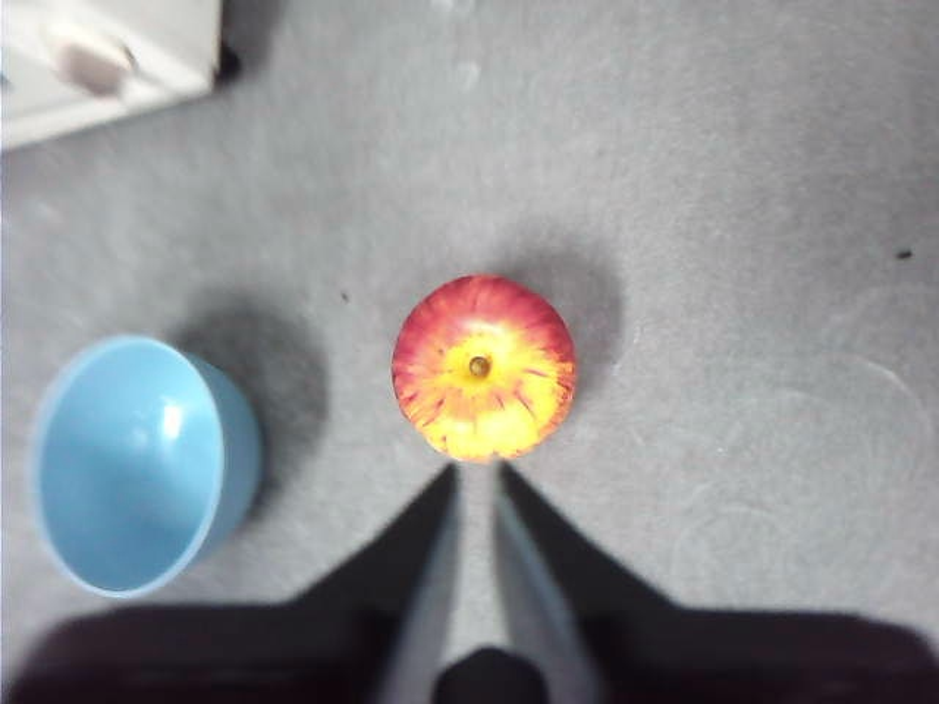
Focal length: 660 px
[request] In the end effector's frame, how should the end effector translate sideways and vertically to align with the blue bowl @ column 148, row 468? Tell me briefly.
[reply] Move 18.8 cm left and 12.7 cm down.
